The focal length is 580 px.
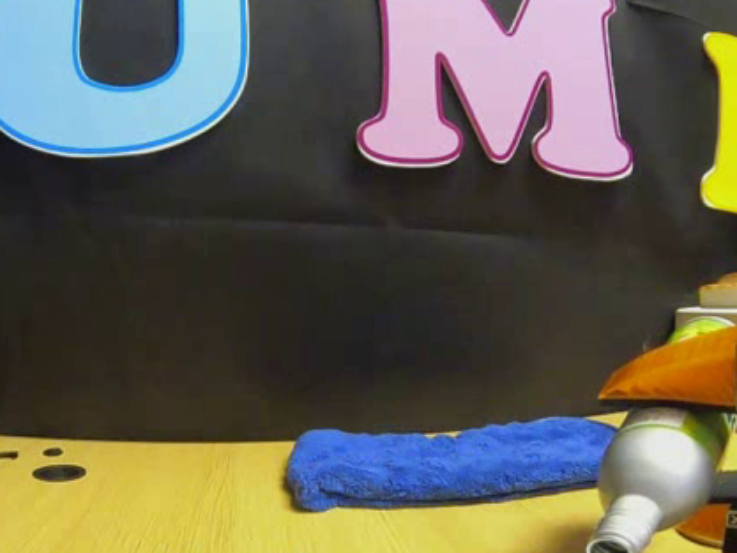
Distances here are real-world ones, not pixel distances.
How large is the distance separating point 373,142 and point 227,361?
12.34 inches

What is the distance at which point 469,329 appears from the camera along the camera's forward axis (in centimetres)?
66.2

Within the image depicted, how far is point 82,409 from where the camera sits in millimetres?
563

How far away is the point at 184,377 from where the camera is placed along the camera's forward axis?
0.588 meters

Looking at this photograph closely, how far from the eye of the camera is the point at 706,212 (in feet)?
2.407

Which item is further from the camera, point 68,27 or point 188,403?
point 188,403

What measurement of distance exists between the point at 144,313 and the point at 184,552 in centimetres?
31.5

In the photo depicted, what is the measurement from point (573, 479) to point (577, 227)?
35.3 centimetres

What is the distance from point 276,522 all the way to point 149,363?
269 mm

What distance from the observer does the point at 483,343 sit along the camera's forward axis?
0.670 meters

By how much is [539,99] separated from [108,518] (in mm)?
668

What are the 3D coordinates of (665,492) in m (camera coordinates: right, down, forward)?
(0.134, 0.098, 0.203)

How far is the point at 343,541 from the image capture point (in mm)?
368

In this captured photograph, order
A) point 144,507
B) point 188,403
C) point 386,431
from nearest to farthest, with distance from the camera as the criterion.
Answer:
point 144,507 → point 188,403 → point 386,431

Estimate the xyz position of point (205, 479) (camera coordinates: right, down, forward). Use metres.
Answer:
(-0.147, 0.220, 0.488)

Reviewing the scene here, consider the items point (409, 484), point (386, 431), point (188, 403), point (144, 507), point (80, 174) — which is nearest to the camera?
point (144, 507)

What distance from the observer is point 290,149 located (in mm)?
572

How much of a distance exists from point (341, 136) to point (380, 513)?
1.373ft

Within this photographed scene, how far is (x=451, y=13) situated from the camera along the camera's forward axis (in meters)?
0.593

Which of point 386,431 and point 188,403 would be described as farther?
point 386,431

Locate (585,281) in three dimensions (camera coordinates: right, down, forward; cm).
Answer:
(28.3, 0.4, 69.5)

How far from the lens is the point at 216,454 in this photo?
569 millimetres

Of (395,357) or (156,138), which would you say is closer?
(156,138)
